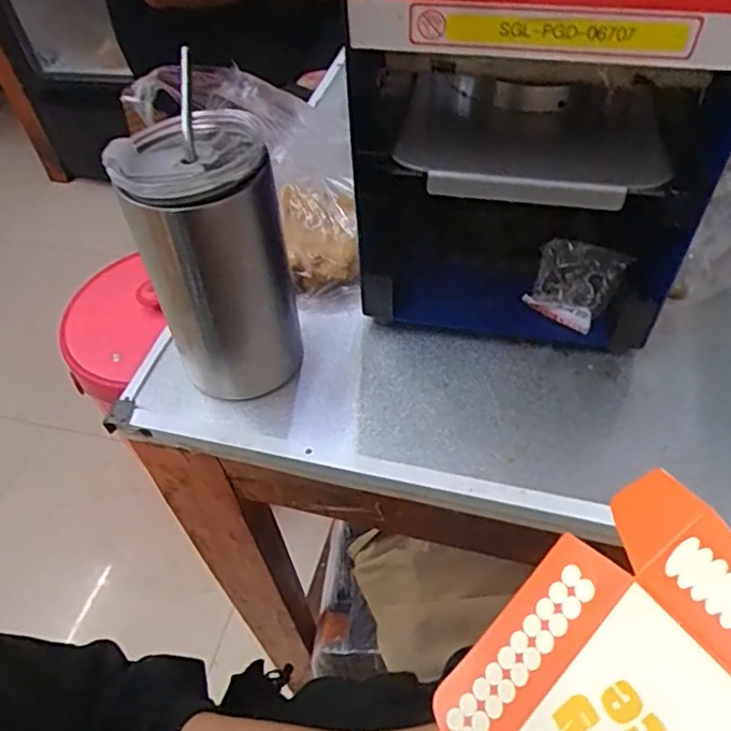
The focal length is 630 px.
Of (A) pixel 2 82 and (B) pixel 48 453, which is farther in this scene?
(A) pixel 2 82

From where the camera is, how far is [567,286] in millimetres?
454

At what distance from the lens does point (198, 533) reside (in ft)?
1.875

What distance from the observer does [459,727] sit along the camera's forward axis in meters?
0.253

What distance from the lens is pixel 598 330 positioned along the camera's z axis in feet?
1.471

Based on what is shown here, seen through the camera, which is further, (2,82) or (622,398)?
(2,82)

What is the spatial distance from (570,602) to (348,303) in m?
0.308

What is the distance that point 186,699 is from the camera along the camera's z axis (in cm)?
36.8

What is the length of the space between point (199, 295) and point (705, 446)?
12.79 inches

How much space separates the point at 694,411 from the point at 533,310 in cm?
12.7

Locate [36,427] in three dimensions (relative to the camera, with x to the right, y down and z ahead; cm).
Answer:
(-84.0, 15.8, 161.3)

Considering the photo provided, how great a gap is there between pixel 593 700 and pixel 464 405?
23.3cm

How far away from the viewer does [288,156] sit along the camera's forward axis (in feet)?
1.822

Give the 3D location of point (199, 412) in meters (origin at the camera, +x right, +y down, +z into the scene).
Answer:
(-0.115, 0.032, 0.439)

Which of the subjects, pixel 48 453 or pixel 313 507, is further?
pixel 48 453

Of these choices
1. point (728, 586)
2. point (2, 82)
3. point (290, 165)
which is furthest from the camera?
point (2, 82)

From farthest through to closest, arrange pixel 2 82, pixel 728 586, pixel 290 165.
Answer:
pixel 2 82
pixel 290 165
pixel 728 586

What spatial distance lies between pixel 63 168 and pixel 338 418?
256.5cm

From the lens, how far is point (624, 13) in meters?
0.284

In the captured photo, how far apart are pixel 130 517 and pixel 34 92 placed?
5.395 ft

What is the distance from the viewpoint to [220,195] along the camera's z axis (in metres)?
0.325

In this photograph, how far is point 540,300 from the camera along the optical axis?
46.4 centimetres

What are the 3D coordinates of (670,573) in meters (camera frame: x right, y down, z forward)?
(0.104, 0.071, 0.215)
